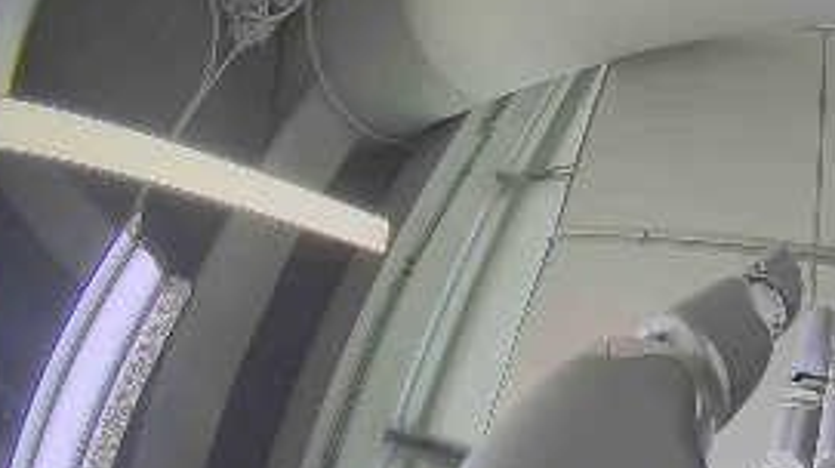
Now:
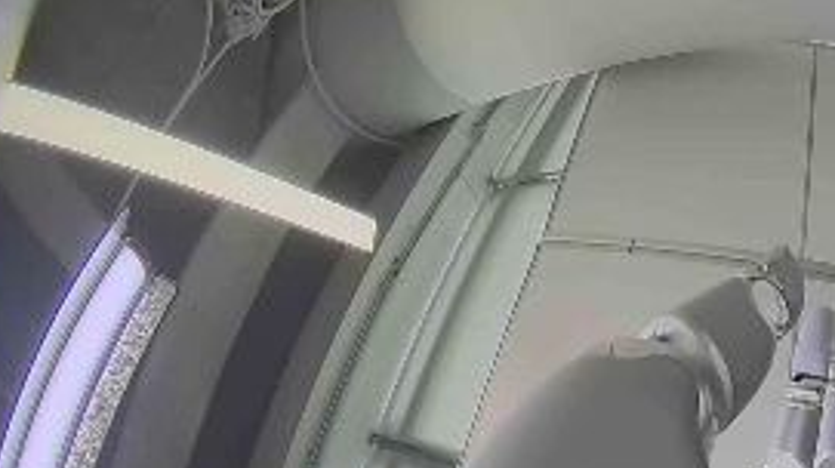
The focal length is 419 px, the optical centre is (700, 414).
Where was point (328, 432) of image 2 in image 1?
[344, 431]
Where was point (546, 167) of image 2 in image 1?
[557, 161]
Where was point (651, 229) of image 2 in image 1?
[664, 219]
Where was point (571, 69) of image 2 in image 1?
[579, 62]
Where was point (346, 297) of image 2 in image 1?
[360, 296]
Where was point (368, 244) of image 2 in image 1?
[379, 245]
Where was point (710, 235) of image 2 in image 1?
[723, 223]
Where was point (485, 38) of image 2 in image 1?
[493, 34]
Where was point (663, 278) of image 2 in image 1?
[677, 268]
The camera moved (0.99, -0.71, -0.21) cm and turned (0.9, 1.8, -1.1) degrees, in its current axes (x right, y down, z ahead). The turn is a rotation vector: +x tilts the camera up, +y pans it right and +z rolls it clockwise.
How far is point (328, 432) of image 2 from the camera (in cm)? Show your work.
Same point in image 1: (344, 431)
Lens distortion: too large to triangulate
Estimated depth ≈ 106.2 cm
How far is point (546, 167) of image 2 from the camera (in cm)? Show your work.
Same point in image 1: (557, 161)
Lens distortion: too large to triangulate
Estimated depth ≈ 175.4 cm
